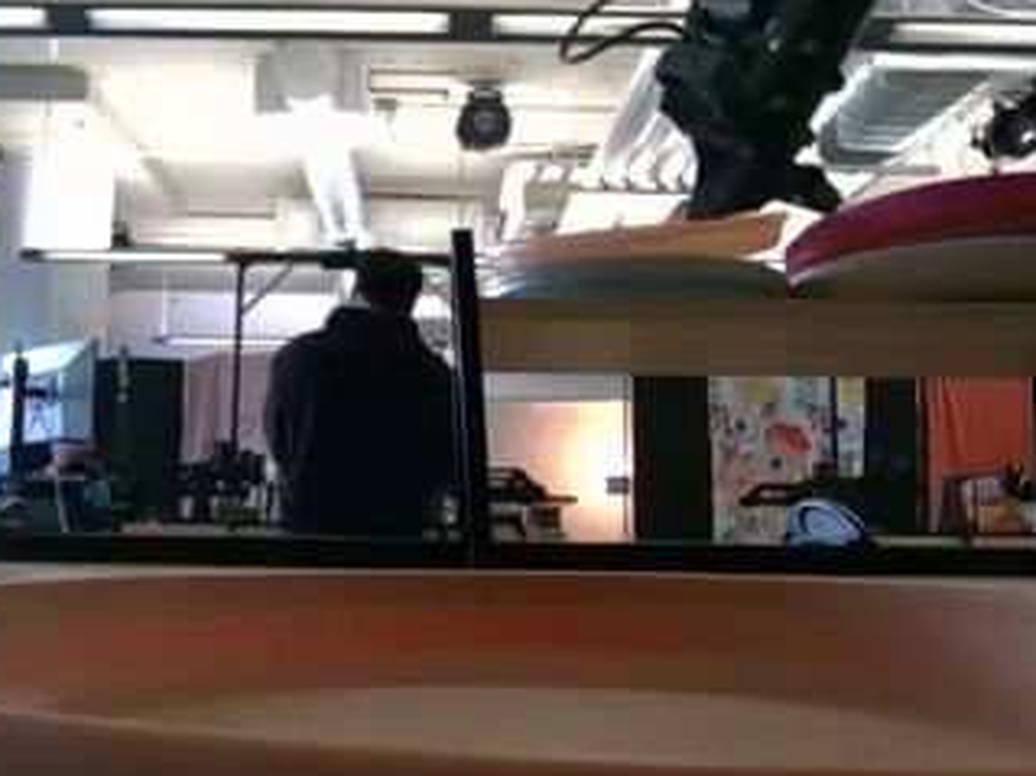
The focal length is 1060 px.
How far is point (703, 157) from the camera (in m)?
0.712
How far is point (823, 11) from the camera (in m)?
0.684
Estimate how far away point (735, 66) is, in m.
0.637
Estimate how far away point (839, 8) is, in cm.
68.4
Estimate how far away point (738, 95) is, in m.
0.648
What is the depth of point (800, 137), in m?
0.700
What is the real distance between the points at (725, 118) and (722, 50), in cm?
5.9
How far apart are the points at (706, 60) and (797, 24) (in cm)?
9.4
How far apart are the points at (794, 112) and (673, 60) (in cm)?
9.2
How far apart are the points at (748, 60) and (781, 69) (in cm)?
3.0
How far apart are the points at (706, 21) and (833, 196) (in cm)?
15.9
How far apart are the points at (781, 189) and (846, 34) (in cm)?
10.5
